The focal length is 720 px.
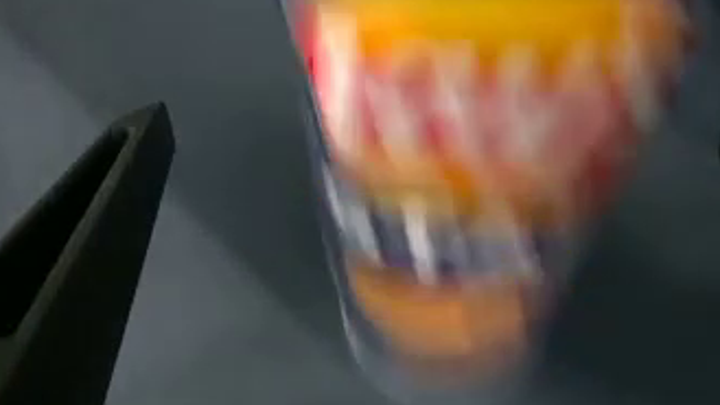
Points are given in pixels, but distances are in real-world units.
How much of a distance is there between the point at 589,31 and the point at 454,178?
2.4cm

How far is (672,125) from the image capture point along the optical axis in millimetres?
256

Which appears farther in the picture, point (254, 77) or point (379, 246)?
point (254, 77)

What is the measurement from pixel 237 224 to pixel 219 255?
12mm

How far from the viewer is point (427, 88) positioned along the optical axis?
0.216ft

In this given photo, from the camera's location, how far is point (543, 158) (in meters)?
0.075

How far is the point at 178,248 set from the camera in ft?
0.825

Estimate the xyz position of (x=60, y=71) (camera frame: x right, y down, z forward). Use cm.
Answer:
(-12.1, -5.4, 29.3)

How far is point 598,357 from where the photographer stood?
22.0cm

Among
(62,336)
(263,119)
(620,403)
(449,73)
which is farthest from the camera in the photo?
(263,119)

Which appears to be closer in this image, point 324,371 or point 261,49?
point 324,371

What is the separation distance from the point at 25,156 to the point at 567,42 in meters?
0.257

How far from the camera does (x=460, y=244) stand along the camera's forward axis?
9.4 centimetres

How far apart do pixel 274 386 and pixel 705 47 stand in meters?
0.176

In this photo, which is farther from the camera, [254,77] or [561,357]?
[254,77]

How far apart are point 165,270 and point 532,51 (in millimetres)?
206

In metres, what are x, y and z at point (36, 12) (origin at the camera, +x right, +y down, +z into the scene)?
(-0.139, -0.082, 0.310)

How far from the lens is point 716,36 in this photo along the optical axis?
8.74 inches

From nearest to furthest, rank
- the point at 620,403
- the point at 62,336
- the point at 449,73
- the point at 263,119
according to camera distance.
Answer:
the point at 449,73, the point at 62,336, the point at 620,403, the point at 263,119

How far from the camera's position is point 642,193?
24.3 centimetres

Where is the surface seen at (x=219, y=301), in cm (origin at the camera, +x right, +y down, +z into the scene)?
(-4.6, 3.2, 24.1)

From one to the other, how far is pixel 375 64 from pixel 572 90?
19 millimetres

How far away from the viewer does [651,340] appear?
0.725 feet
